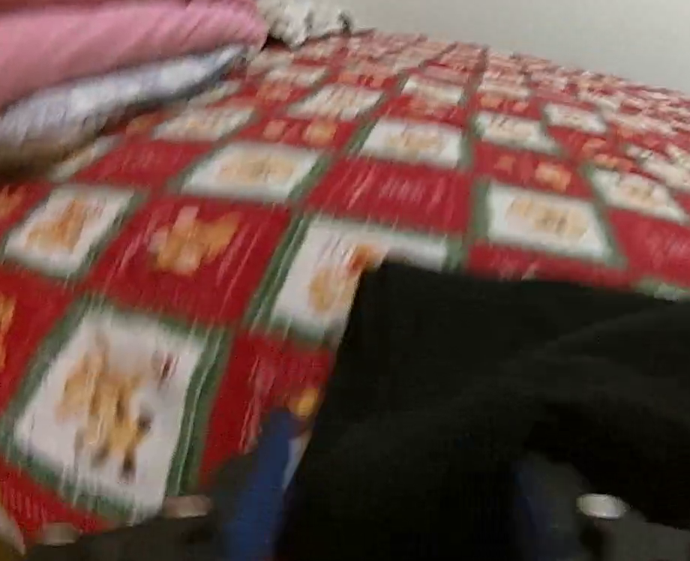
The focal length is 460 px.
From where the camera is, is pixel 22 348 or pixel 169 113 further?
pixel 169 113

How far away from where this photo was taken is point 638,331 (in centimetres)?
12.6

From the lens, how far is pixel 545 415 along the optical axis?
106mm

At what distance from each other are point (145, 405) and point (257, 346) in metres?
0.052

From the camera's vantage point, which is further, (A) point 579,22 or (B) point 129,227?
(A) point 579,22

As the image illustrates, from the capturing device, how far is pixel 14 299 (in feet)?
0.661

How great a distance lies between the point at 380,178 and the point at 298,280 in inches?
4.67

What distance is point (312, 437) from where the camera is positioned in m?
0.136

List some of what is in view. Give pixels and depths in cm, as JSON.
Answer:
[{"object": "pants", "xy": [627, 388], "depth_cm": 11.1}, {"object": "folded pink blanket", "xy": [42, 29], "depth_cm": 28.5}]

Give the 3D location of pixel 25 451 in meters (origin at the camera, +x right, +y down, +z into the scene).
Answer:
(-0.132, 0.066, 0.143)

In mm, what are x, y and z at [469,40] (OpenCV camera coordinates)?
(590, -1207, 2001)

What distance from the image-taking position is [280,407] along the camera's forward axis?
16.2 centimetres

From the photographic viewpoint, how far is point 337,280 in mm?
214

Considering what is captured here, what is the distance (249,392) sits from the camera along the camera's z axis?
0.168 metres

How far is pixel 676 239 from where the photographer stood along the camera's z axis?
263mm

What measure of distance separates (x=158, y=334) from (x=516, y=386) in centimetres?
14.7

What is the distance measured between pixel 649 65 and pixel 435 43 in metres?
1.522

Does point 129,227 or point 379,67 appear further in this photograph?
point 379,67
